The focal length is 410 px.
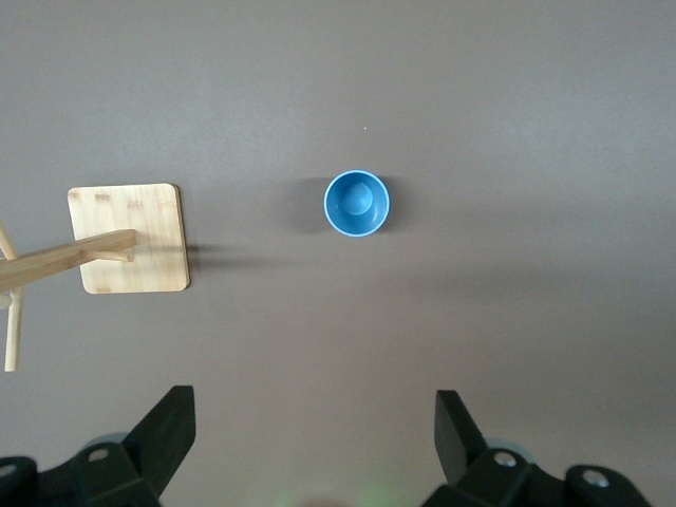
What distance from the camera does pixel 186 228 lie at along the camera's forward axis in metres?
0.608

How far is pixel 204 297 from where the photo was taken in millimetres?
630

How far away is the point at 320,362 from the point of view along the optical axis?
2.130ft

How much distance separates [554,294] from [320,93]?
0.455 m

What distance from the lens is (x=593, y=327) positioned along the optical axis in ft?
2.066

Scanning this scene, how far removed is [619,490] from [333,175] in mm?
531

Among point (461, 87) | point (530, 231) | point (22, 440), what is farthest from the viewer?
point (22, 440)

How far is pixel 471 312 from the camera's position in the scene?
24.72 inches

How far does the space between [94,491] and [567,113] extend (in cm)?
65.5

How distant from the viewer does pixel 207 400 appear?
66.6 cm

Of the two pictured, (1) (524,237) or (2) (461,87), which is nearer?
(2) (461,87)

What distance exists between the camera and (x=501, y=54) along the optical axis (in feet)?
1.811

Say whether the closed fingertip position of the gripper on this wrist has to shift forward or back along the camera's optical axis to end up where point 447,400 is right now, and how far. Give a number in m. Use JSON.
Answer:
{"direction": "back", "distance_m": 0.025}

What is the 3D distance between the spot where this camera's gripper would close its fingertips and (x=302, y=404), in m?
0.533

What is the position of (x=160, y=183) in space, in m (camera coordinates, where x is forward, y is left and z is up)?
(0.595, 0.265, 0.109)

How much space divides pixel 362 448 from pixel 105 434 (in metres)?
0.434

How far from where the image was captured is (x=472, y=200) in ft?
1.946

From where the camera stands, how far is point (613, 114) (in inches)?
22.26

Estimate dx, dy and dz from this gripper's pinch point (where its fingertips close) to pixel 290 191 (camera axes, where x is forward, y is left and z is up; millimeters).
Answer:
(431, 63, 159)

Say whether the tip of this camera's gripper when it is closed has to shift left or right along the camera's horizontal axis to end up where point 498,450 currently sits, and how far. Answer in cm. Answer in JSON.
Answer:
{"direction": "right", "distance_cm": 5.2}

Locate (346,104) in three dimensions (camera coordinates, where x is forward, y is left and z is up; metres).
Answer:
(0.569, -0.008, 0.214)

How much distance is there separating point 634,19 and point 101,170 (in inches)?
30.08

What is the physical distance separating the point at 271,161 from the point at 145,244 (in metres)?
0.226

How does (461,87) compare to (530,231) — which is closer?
(461,87)

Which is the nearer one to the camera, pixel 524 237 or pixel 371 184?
pixel 371 184

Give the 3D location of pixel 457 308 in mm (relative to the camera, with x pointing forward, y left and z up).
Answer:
(627, -179, -78)

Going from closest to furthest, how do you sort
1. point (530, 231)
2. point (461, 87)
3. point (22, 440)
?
point (461, 87) < point (530, 231) < point (22, 440)
